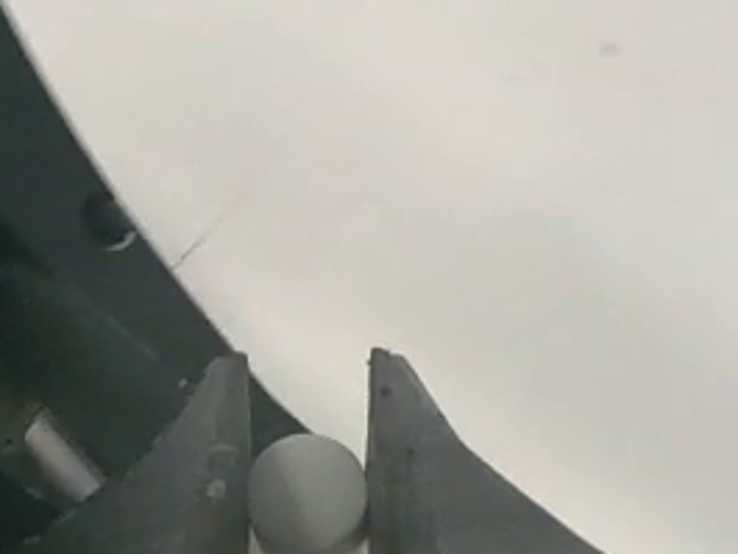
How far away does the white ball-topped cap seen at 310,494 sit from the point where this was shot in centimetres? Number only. 13.9
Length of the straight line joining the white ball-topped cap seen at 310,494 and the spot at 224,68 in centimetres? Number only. 44.8
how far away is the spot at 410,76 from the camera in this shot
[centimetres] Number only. 53.4
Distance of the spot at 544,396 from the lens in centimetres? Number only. 46.3
